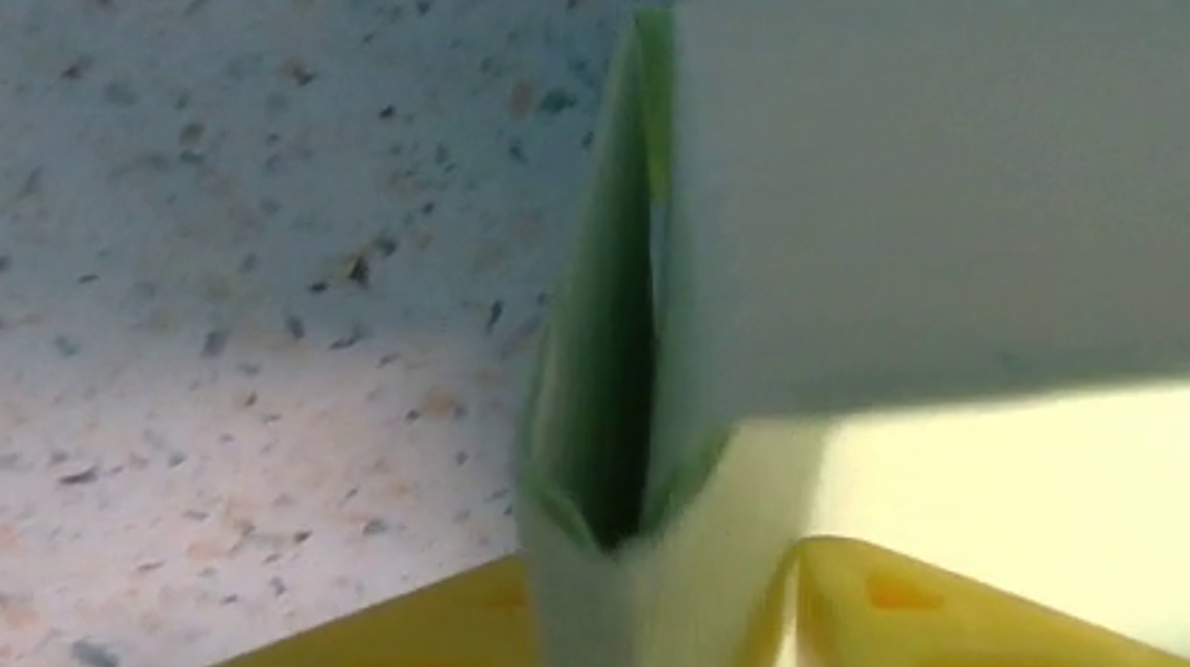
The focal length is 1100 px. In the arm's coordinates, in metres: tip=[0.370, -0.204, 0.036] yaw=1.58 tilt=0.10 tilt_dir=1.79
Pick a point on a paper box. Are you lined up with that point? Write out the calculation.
Paper box: at (1154, 302)
Spot straight below the gripper: (709, 589)
Gap right in the picture ≈ 0.025 m
Gap up in the picture ≈ 0.037 m
Picture right, in the arm's axes = (cos(yaw), sin(yaw)) = (cos(1.58), sin(1.58)) = (-0.009, 1.000)
Picture up, in the arm's axes = (-sin(yaw), cos(yaw)) = (-1.000, -0.009)
Move = gap right * picture right + gap up * picture up = 0.025 * (-0.009, 1.000) + 0.037 * (-1.000, -0.009) = (-0.037, 0.025) m
Target = tip + move = (0.370, -0.204) + (-0.037, 0.025) = (0.333, -0.179) m
Length of the move = sqrt((-0.037)^2 + 0.025^2) = 0.045 m
Lined up (within 0.02 m)? 0.045 >= 0.02, so no
